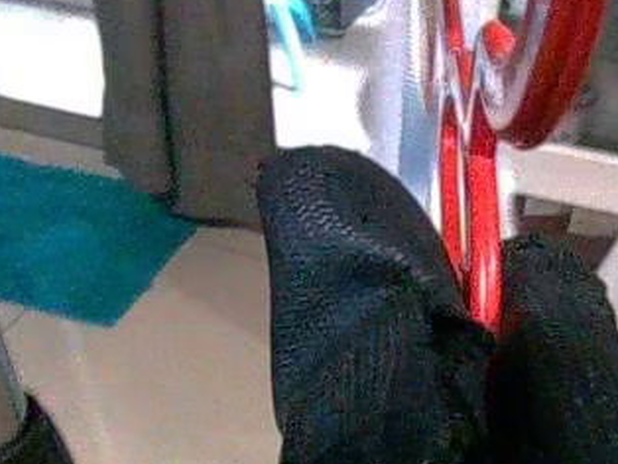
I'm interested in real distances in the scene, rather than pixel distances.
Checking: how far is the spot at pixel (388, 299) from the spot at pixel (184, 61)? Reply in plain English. From the spot at pixel (388, 299) to the spot at pixel (184, 61) it is 105.2 cm.
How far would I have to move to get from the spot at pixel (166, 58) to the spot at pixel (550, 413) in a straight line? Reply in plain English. A straight line from the spot at pixel (166, 58) to the spot at pixel (550, 413) would be 108.7 cm long.
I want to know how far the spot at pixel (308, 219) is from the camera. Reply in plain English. The spot at pixel (308, 219) sits 8.3 cm from the camera.
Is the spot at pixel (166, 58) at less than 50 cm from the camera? No.
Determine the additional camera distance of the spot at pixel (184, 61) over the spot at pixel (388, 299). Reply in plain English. The depth offset of the spot at pixel (184, 61) relative to the spot at pixel (388, 299) is 101.0 cm.
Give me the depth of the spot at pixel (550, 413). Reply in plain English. The spot at pixel (550, 413) is at a depth of 6.2 cm.
